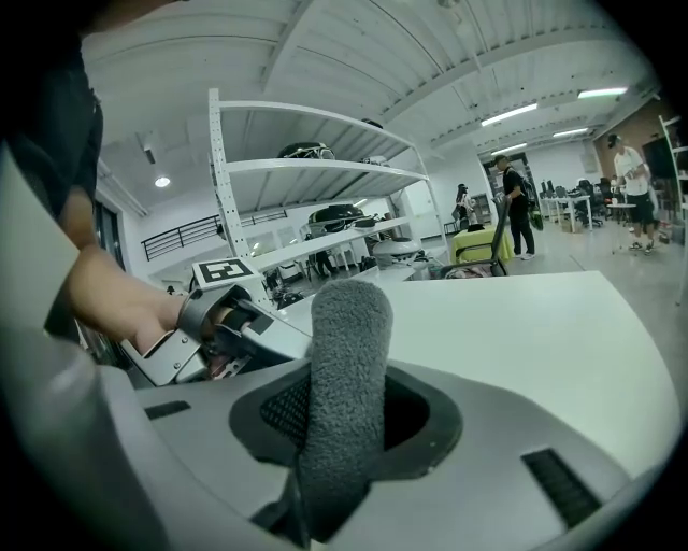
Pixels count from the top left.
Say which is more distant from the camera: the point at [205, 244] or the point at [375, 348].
the point at [205, 244]
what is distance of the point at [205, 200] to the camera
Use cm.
397 cm
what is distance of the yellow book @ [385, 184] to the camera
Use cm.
not in frame
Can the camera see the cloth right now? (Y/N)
Y
